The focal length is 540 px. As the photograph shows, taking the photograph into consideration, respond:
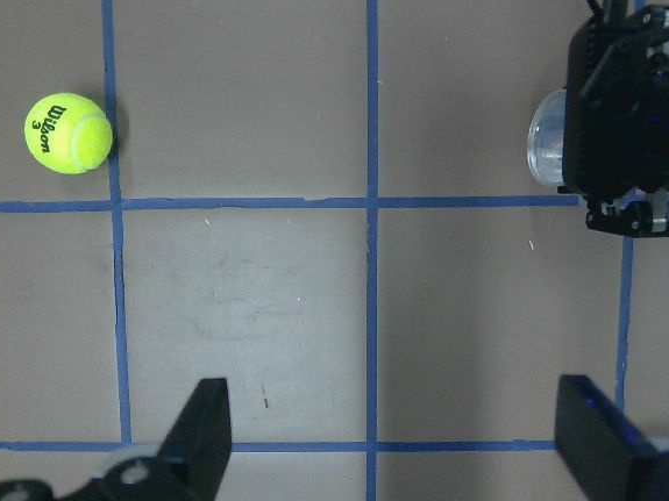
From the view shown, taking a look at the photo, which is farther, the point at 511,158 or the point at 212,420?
the point at 511,158

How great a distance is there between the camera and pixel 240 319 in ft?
1.699

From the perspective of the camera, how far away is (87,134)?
0.455 metres

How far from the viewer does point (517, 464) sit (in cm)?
52.0

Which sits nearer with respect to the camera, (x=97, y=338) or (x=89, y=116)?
(x=89, y=116)

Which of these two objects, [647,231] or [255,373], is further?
[255,373]

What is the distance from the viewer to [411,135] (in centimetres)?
49.7

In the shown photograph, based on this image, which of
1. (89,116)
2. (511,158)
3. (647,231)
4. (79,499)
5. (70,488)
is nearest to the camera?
(79,499)

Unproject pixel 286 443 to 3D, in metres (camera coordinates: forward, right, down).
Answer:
(0.527, -0.046, 0.187)

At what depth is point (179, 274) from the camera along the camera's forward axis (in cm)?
51.6

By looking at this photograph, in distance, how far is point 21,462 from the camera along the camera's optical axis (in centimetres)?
53.9

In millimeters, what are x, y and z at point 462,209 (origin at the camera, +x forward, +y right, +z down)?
(501, 119, -38)

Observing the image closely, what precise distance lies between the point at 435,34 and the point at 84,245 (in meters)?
0.378

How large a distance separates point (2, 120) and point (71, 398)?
0.879 feet

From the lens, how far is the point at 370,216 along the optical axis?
50.5 centimetres

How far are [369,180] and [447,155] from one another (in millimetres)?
75

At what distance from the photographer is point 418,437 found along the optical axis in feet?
1.711

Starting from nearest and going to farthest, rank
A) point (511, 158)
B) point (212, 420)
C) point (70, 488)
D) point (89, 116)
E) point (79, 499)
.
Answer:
point (79, 499) < point (212, 420) < point (89, 116) < point (511, 158) < point (70, 488)

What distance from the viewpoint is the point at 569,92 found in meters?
0.343

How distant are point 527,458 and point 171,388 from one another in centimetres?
35.1

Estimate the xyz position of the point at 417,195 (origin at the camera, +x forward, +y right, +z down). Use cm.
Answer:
(50.1, 7.6, -5.1)

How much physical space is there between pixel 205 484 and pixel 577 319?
1.524 feet

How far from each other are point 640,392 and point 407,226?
0.905 ft
